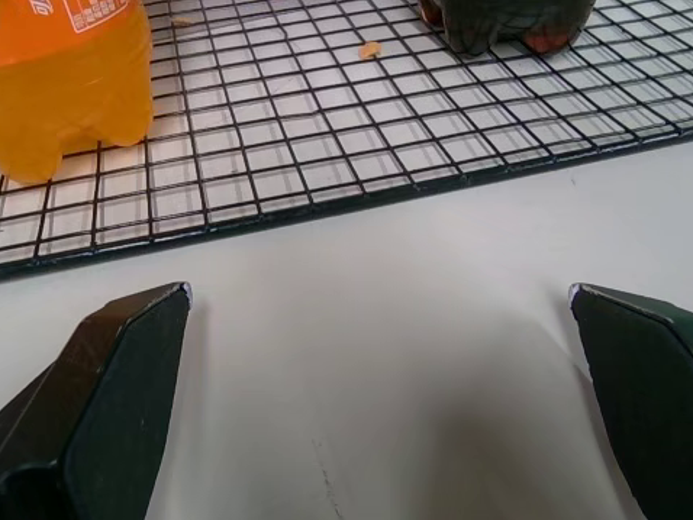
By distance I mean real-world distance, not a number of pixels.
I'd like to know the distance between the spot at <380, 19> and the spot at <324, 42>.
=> 28mm.
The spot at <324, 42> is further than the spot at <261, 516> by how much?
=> 108mm.
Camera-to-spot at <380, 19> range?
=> 213mm.
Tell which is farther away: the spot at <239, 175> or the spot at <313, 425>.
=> The spot at <239, 175>.
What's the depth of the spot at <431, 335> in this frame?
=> 114mm.
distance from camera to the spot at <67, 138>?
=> 148mm.
